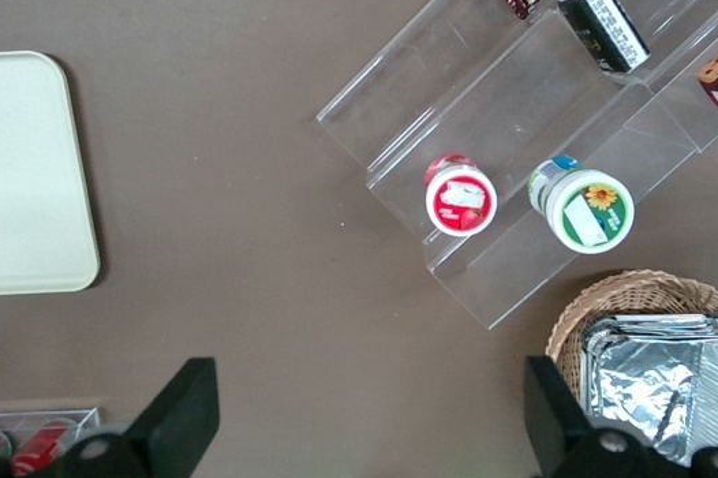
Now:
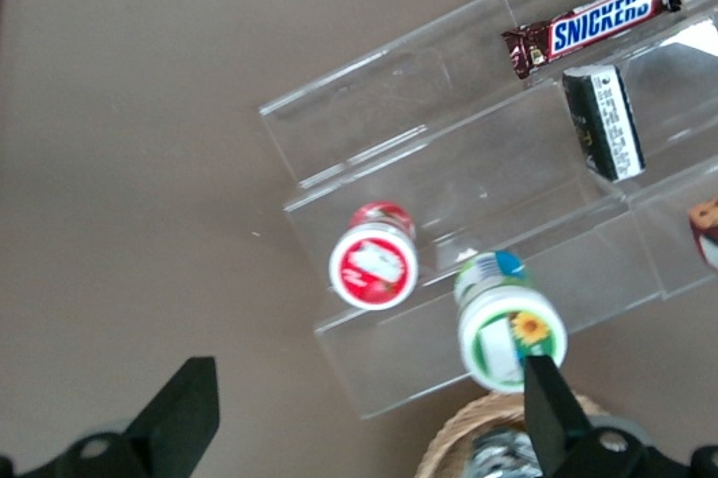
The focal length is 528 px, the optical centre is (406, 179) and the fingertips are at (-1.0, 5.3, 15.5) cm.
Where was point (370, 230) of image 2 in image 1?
[449, 171]
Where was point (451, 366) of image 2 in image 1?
[546, 263]
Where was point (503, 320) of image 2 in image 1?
[579, 197]
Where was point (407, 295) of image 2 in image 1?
[495, 213]
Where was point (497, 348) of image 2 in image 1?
[582, 220]
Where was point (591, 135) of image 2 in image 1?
[598, 41]
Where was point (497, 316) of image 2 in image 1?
[573, 195]
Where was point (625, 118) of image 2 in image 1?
[621, 18]
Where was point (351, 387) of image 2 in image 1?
[471, 307]
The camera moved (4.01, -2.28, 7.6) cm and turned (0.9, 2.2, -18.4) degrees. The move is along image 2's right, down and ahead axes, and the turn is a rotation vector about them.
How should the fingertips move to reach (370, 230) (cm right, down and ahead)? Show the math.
Match in image 1: (449, 171)
Lens distortion: small
With the camera's turn undone = (449, 171) rotated by (-0.9, -2.2, 18.4) degrees = (428, 190)
Disparity in x = 428 - 370 = 58 px
Pixels from centre = 428 - 406 = 22 px
Depth = (focal length * move right - pixels from centre * move ahead) / disparity = (528 * 4.01 - 22 * 7.6) / 58 = (2117.28 - 167.2) / 58 = 1950.08 / 58 = 33.6 cm
Right of the camera = (x - centre x) * depth / focal length = (370 - 406) * 33.6 / 528 = -2.3 cm
Down from the camera = (y - centre y) * depth / focal length = (230 - 179) * 33.6 / 528 = 3.2 cm
From the fingertips = (right, down, depth) - fingertips = (-2.3, 3.2, 33.6) - (-1.0, 5.3, 15.5) = (-1.3, -2.1, 18.1) cm
Is that point where the fingertips would close? no
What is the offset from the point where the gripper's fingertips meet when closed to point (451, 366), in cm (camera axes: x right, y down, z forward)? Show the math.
Match in image 1: (546, 263)
Lens distortion: small
With the camera's turn undone = (546, 263) rotated by (-0.9, -2.2, 18.4) degrees = (491, 307)
Disparity in y = 307 - 366 = -59 px
Pixels from centre = 307 - 179 = 128 px
Depth = (focal length * move down - pixels from centre * move ahead) / disparity = (528 * (-2.28) - 128 * 7.6) / (-59) = (-1203.84 - 972.8) / (-59) = -2176.64 / (-59) = 36.9 cm
Right of the camera = (x - centre x) * depth / focal length = (451 - 406) * 36.9 / 528 = 3.1 cm
Down from the camera = (y - centre y) * depth / focal length = (366 - 179) * 36.9 / 528 = 13.1 cm
From the fingertips = (right, down, depth) - fingertips = (3.1, 13.1, 36.9) - (-1.0, 5.3, 15.5) = (4.1, 7.8, 21.4) cm
Is that point where the fingertips would close? no
